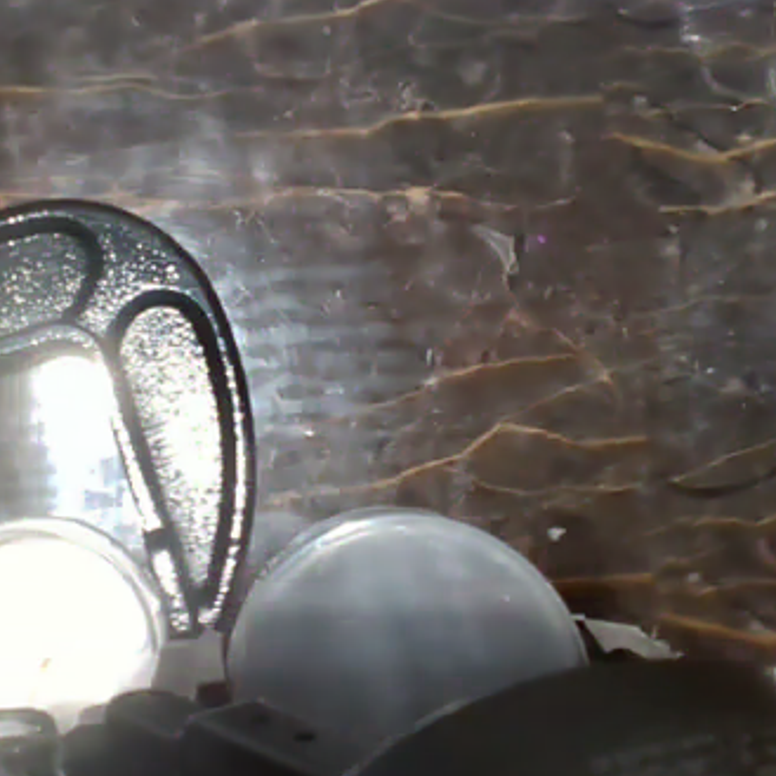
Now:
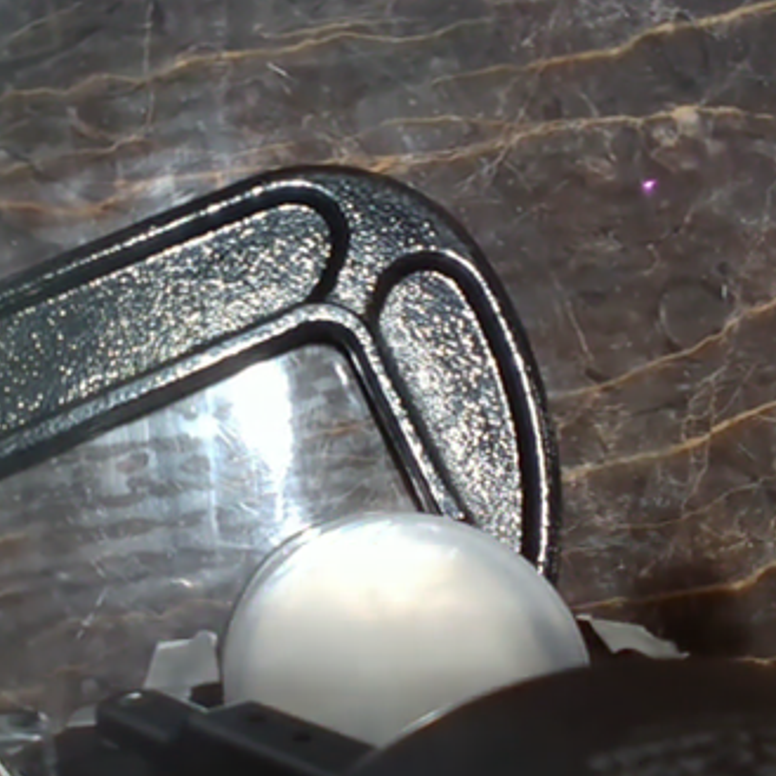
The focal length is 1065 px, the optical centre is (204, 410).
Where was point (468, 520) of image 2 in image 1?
[169, 530]
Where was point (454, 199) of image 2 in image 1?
[206, 244]
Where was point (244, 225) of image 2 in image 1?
[13, 245]
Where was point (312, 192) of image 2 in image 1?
[75, 224]
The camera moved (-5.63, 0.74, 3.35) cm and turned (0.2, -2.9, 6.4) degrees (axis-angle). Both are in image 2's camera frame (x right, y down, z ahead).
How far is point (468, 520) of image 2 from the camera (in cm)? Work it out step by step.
In image 1: (169, 530)
Lens distortion: small
With the camera's turn undone = (169, 530) rotated by (-0.2, 2.9, -6.4) degrees = (237, 534)
Disparity in x = 237 - 468 = -231 px
Pixels from centre = 237 - 204 = 33 px
Depth = (focal length × move right - pixels from centre × move ahead) / disparity = (1065 × (-5.63) - 33 × 3.35) / (-231) = (-5995.95 - 110.55) / (-231) = -6106.5 / (-231) = 26.4 cm
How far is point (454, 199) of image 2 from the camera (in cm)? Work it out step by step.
In image 1: (206, 244)
Lens distortion: small
With the camera's turn undone = (206, 244) rotated by (-0.2, 2.9, -6.4) degrees = (241, 245)
Disparity in x = 241 - 454 = -213 px
Pixels from centre = 241 - 204 = 37 px
Depth = (focal length × move right - pixels from centre × move ahead) / disparity = (1065 × (-5.63) - 37 × 3.35) / (-213) = (-5995.95 - 123.95) / (-213) = -6119.9 / (-213) = 28.7 cm
